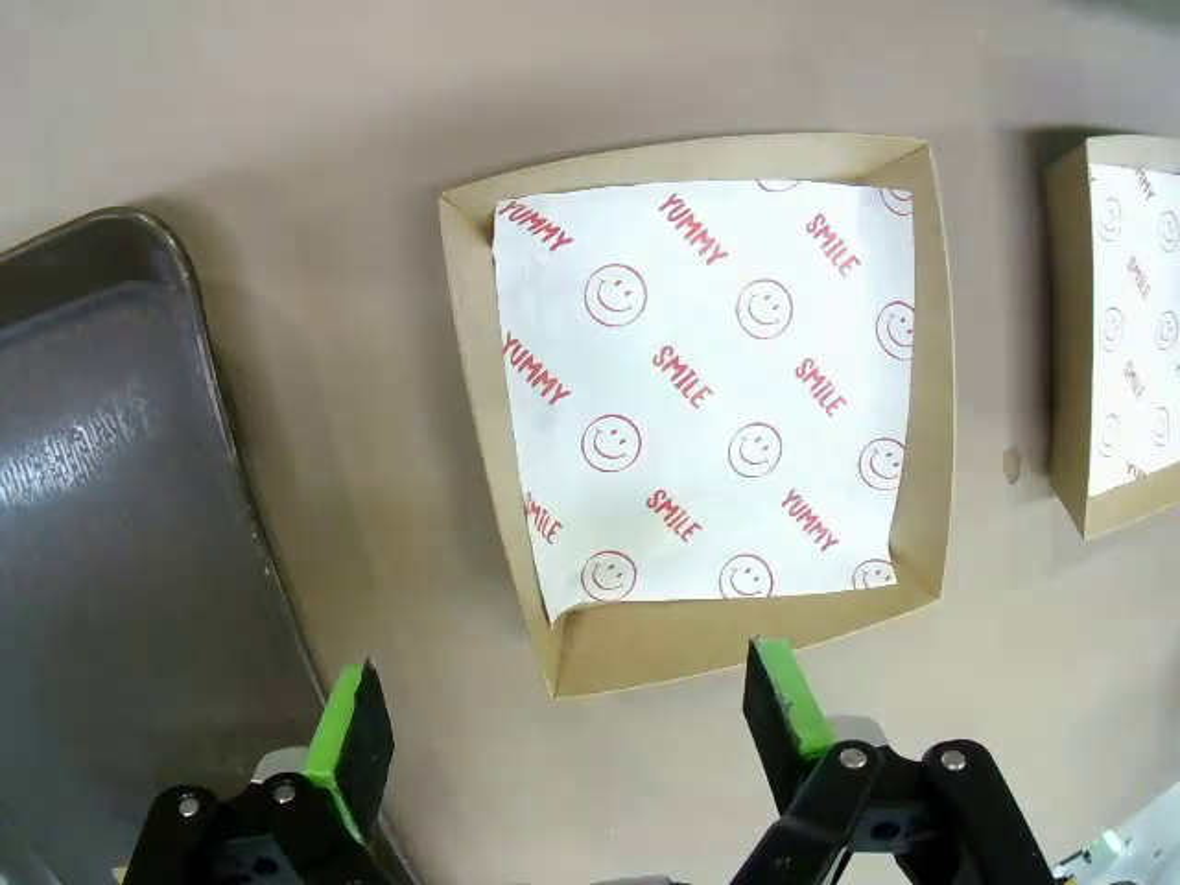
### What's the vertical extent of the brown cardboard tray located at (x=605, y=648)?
It stands 3.1 centimeters high.

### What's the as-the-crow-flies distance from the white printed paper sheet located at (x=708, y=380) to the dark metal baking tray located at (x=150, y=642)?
It's about 21.3 centimeters.

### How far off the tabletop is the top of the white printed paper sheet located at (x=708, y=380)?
It reaches 1.7 centimeters.

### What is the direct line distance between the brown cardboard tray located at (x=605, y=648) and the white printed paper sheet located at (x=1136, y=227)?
27.0 centimeters

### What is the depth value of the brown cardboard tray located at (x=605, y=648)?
Close to 20.2 centimeters.

